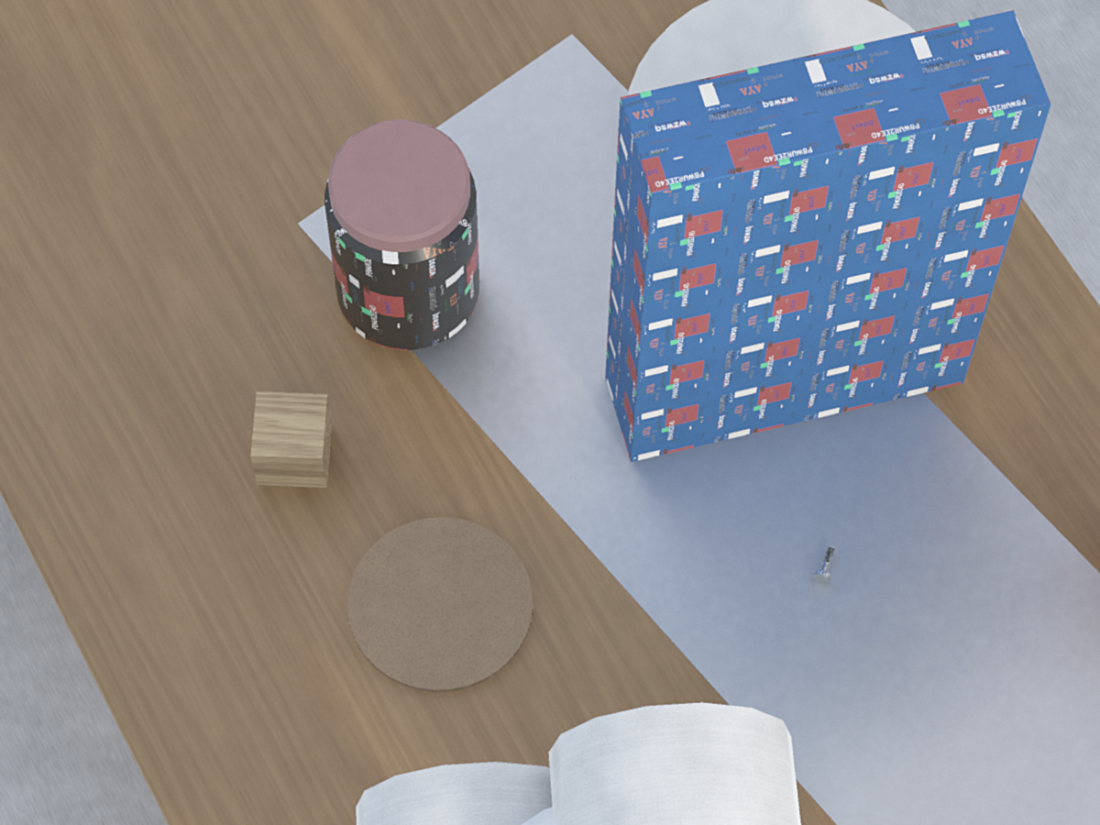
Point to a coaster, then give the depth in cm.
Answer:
[440, 604], 149.8 cm

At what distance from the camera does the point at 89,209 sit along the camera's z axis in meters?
1.61

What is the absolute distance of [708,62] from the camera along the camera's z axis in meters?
1.64

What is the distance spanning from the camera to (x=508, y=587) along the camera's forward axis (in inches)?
59.16

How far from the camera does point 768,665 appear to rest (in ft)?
4.88

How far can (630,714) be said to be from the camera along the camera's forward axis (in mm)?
1164

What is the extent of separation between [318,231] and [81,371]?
15.9cm

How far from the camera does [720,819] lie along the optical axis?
114.2cm

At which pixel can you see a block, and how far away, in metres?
[291,439], 1.502 metres

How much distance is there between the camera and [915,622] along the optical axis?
1.50 meters

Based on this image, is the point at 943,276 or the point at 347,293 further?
the point at 347,293

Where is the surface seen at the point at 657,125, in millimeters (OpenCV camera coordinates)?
(50, -133, 1289)

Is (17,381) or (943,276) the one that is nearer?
(943,276)

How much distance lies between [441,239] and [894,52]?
284 millimetres

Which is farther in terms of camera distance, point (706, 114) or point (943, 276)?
point (943, 276)

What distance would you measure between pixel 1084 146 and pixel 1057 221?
0.298 feet

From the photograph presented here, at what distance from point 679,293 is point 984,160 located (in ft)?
0.53

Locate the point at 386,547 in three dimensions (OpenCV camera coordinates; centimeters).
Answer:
(-8.9, 7.4, 151.2)

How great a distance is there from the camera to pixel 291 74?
1649mm
